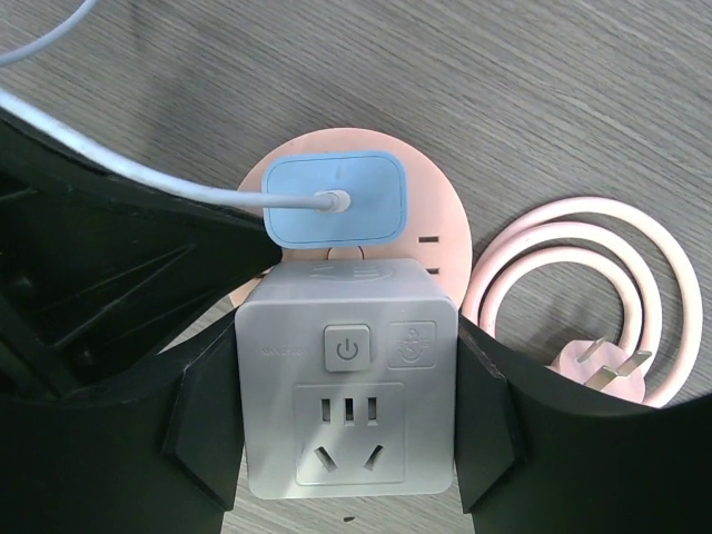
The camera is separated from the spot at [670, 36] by 18.5 cm.
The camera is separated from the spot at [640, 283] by 20.0 cm.
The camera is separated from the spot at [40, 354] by 10.5 cm.
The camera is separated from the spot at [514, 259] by 20.2 cm.
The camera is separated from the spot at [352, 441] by 11.6 cm.
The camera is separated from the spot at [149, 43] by 18.6 cm.
